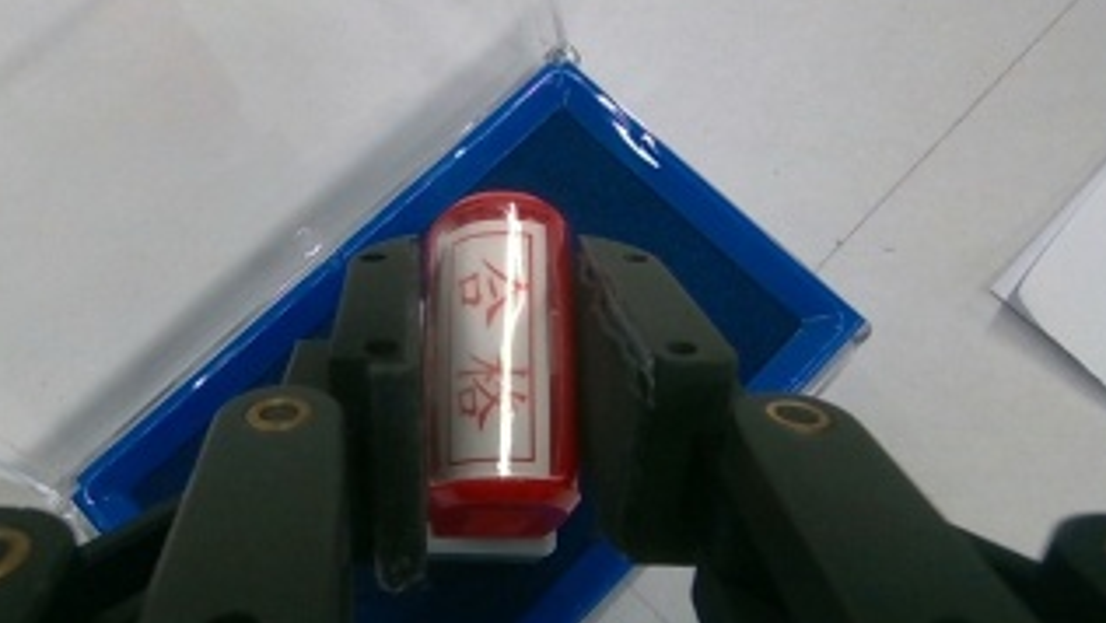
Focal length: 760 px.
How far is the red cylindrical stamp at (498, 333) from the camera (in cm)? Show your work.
Physical size: about 4.9 cm
Endpoints: (494, 193), (504, 536)
Size in pixels = sqrt((504 - 494)^2 + (536 - 193)^2) = 343 px
Depth = focal length * physical size / size in pixels = 760 * 4.9 / 343 = 10.9 cm
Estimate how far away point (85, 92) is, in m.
0.176
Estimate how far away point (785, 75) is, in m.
0.176
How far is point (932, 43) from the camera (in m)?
0.178
